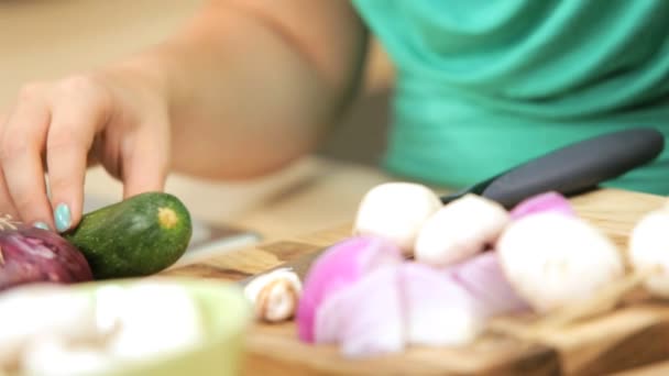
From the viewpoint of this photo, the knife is 837 mm away.
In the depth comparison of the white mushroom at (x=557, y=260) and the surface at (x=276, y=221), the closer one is the white mushroom at (x=557, y=260).
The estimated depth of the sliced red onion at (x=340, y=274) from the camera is 665 mm.
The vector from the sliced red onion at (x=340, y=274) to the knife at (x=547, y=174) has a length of 205 mm.
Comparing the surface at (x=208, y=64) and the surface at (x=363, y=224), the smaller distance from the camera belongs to the surface at (x=363, y=224).
